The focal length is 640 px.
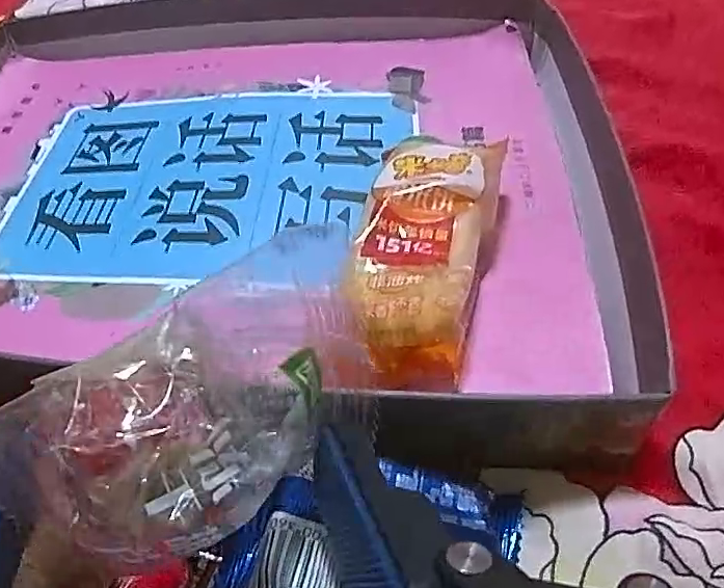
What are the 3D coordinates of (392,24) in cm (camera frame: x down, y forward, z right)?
(-13.4, 30.5, 2.1)

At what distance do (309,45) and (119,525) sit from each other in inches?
10.50

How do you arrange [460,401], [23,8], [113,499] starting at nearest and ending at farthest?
[113,499] → [460,401] → [23,8]

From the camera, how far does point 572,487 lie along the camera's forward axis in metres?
0.160

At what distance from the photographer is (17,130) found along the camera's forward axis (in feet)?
0.903

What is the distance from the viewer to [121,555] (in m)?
0.102

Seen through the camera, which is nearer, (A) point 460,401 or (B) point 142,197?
(A) point 460,401

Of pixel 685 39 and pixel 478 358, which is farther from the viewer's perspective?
pixel 685 39

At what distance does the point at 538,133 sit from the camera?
0.252 metres

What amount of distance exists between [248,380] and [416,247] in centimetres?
8.0

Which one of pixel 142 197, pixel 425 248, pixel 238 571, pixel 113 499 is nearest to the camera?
pixel 113 499

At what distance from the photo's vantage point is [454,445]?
15.9cm

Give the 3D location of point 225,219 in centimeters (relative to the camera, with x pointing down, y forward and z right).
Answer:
(-2.7, 22.6, -4.9)

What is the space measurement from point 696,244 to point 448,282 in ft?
0.369

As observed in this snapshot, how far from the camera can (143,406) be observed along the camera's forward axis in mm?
103

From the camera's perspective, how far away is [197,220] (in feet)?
0.743

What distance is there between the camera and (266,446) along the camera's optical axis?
0.375ft

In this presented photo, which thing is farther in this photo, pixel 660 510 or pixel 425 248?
pixel 425 248

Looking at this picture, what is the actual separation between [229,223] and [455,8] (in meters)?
0.168

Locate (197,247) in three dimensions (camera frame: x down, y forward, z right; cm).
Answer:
(-1.6, 21.7, -5.7)

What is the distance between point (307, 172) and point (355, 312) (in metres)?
0.099

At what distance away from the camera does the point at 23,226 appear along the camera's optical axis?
23.0cm

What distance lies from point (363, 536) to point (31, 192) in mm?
223
